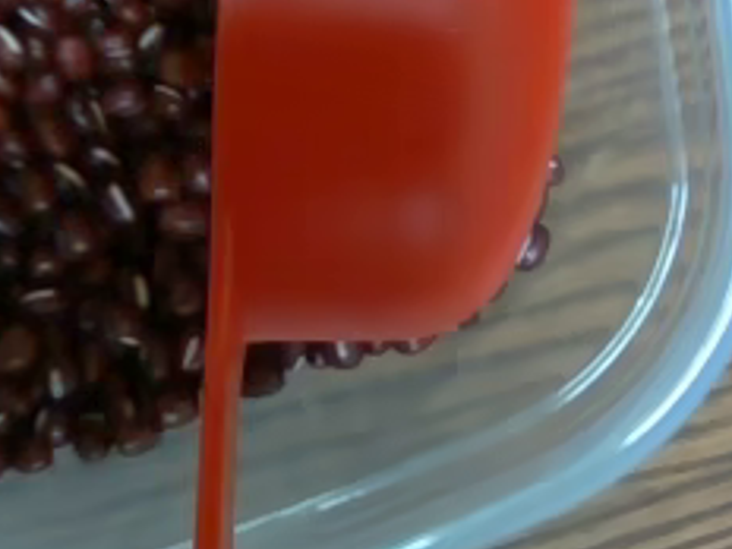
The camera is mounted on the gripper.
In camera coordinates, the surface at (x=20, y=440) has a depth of 5.5 inches.
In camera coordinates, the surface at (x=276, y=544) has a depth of 7.6 inches.
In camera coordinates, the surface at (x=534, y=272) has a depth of 7.7 inches.
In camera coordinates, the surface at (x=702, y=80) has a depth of 7.8 inches.
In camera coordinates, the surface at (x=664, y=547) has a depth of 8.6 inches.
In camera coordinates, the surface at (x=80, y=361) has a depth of 5.6 inches.
